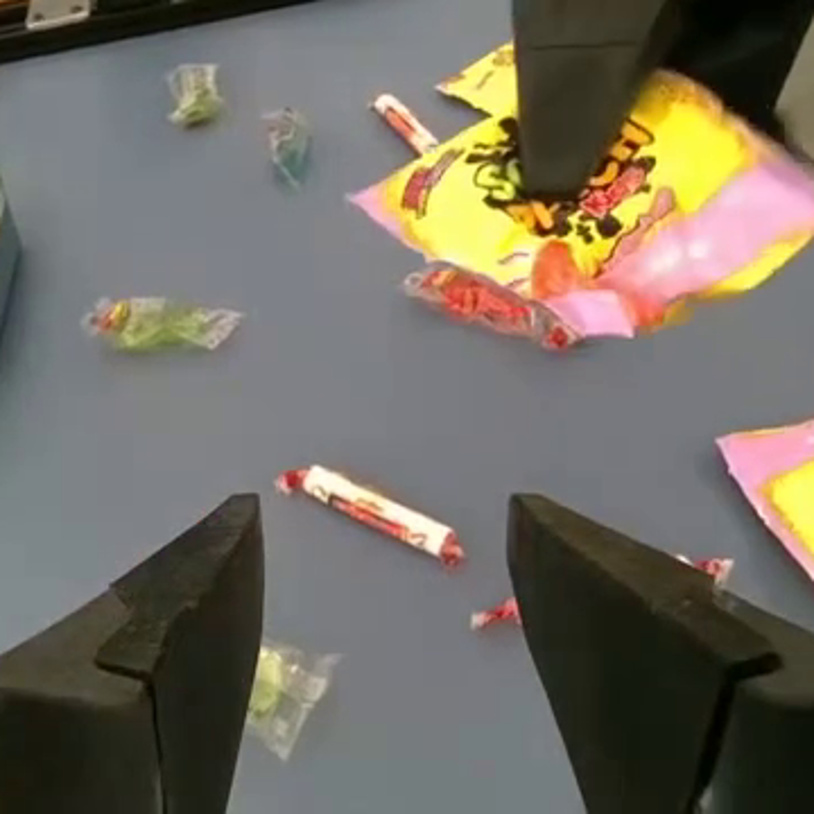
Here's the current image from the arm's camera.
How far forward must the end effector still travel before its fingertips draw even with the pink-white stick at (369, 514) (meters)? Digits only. 0.161
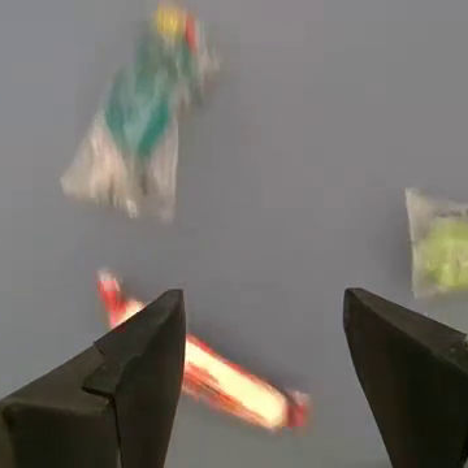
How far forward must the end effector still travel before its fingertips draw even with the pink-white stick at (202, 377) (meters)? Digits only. 0.017
